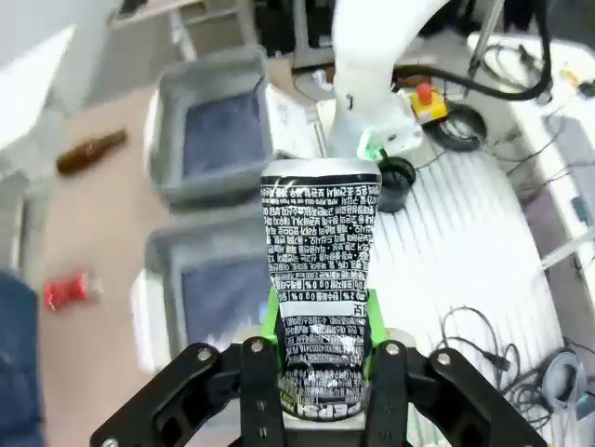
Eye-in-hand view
**Report the depth value at the point at (72, 189).**
The depth is 0.666 metres.

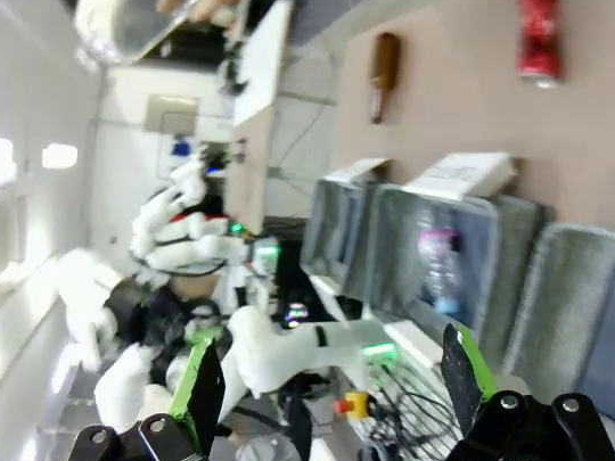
**Report the depth value at the point at (494, 163).**
The depth is 0.465 metres.

